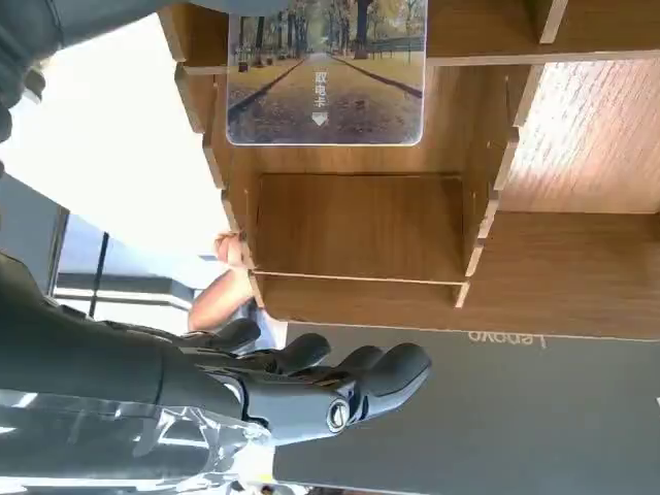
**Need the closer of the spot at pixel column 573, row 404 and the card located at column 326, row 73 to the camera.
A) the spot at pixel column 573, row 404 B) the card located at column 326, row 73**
B

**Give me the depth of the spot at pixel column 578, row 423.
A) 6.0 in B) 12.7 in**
B

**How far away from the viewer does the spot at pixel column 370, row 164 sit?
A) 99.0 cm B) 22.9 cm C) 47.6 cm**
B

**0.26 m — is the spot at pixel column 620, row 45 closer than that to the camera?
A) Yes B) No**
A

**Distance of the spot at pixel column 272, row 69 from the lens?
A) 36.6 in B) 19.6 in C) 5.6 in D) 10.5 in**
C

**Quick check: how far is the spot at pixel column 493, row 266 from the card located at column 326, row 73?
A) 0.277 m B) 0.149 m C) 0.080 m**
B

